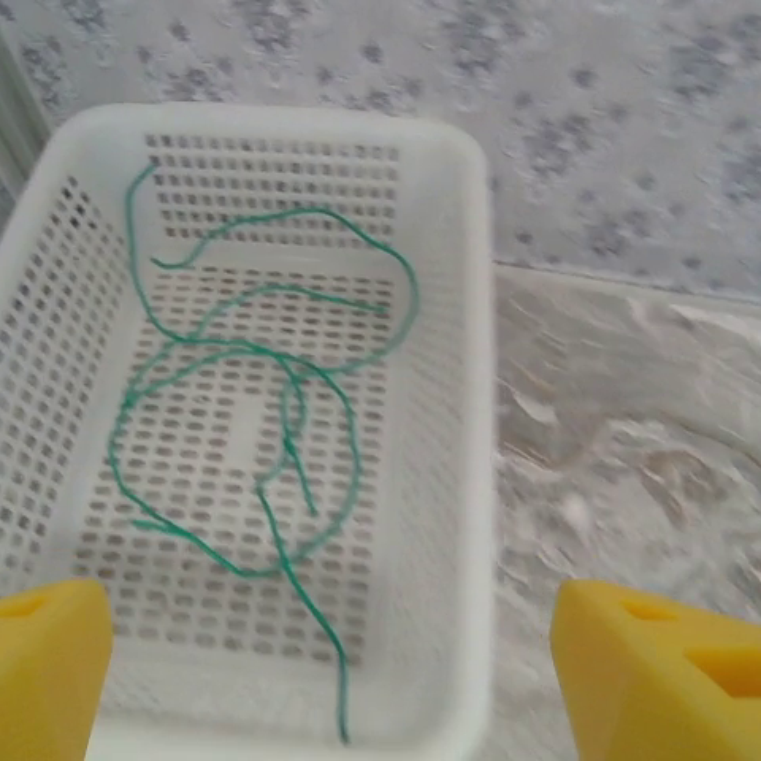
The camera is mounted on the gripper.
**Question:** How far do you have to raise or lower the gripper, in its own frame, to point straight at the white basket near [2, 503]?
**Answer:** It's 0.126 meters down.

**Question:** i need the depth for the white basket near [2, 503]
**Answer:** That's 0.325 meters.

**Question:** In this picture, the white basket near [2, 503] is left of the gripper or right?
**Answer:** Left, as far as I can tell.

